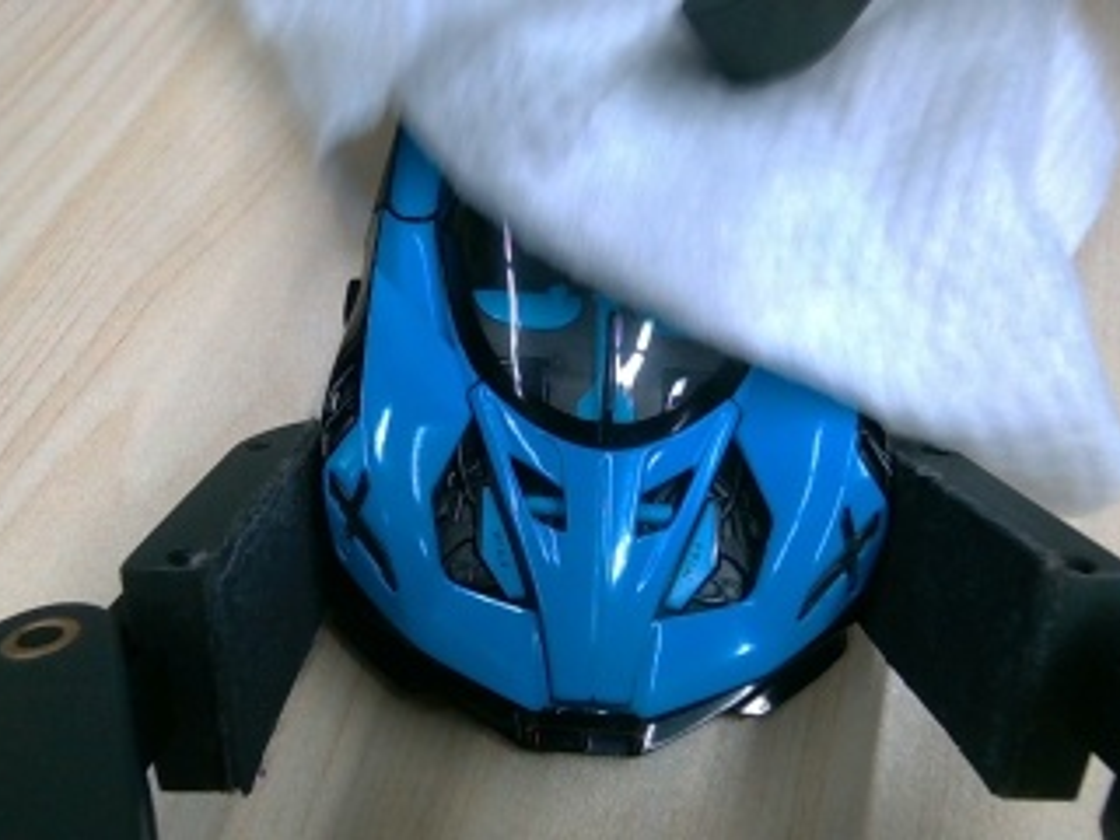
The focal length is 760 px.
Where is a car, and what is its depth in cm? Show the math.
Location: (607, 516)
Edges: (436, 687), (661, 324)
Span in the image = sqrt((661 - 436)^2 + (687 - 324)^2) = 427 px
True span: about 4.5 cm
Depth = focal length * true span / span in the image = 760 * 4.5 / 427 = 8.0 cm
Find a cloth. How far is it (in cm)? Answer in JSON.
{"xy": [834, 215], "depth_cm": 9.6}
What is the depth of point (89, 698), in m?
0.055
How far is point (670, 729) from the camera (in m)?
0.074
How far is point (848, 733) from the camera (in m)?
0.097
